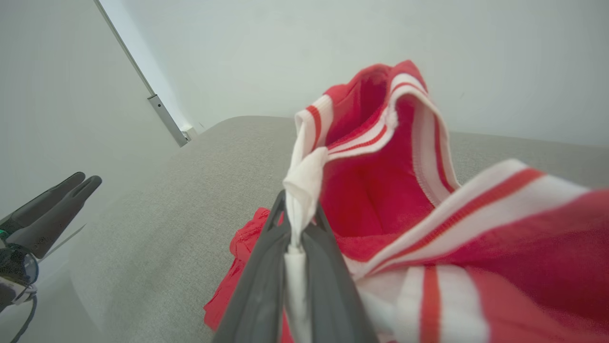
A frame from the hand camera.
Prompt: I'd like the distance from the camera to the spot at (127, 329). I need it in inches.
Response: Close to 9.7 inches.

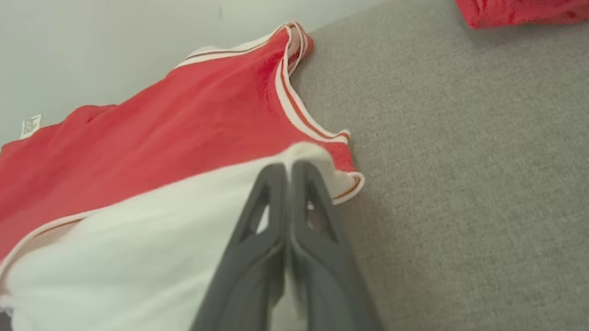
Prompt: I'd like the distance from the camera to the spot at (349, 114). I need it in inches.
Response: Close to 11.3 inches.

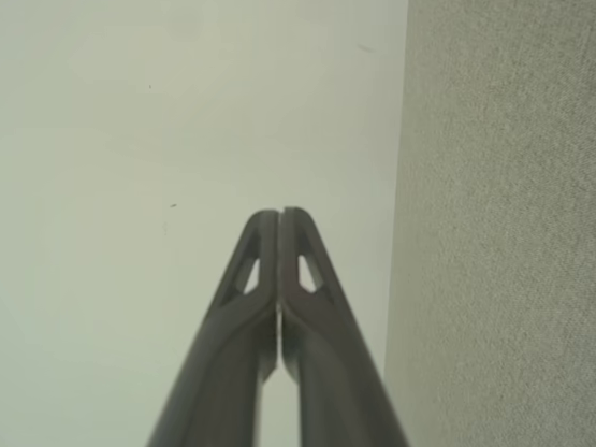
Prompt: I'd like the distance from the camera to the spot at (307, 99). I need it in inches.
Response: Close to 21.3 inches.

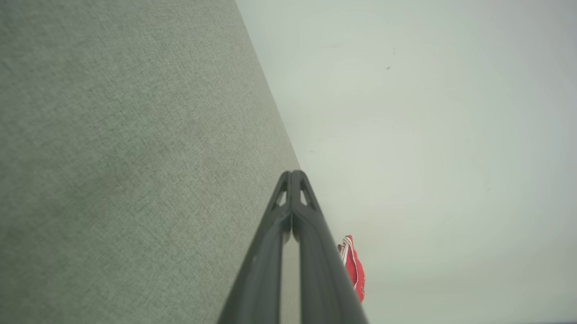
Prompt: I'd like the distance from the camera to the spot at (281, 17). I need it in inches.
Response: Close to 19.8 inches.

